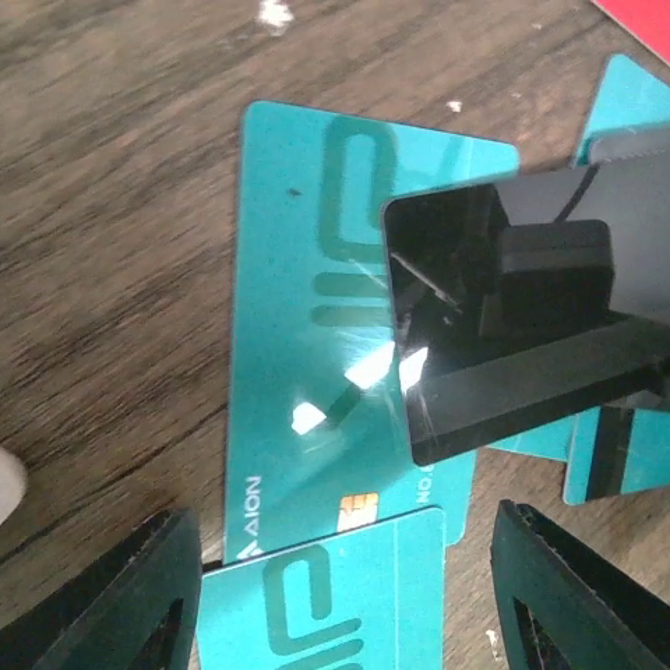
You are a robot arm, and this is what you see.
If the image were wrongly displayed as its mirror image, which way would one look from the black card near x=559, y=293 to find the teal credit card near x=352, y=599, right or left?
Right
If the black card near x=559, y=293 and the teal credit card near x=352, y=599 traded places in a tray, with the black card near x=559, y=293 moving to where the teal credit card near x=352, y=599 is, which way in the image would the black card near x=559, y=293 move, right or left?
Left
